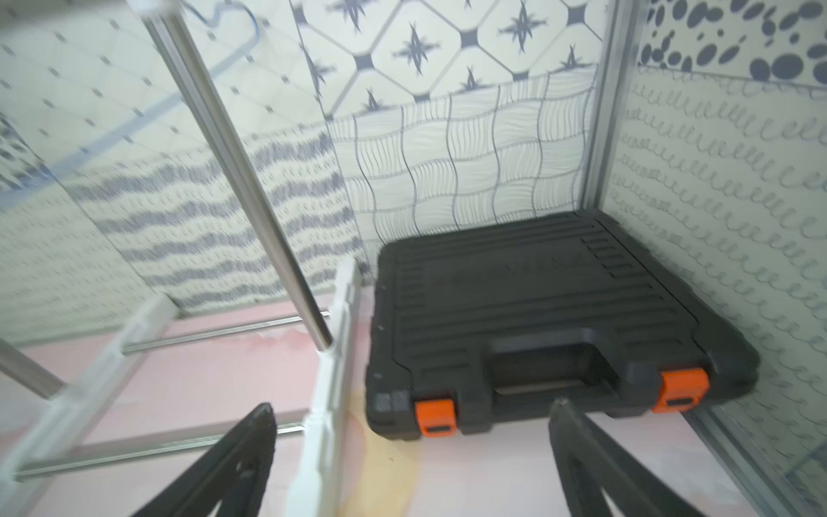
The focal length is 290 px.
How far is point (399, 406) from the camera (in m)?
0.276
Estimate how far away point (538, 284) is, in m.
0.357
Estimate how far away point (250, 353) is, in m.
0.453
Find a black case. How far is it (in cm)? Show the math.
Position in the image: (523, 313)
Opposite edges: (371, 338), (703, 303)
Size in pixels = sqrt((703 - 371)^2 + (338 - 303)^2) = 334 px
True size: about 35.3 cm
Distance = focal length * true size / size in pixels = 290 * 35.3 / 334 = 30.6 cm
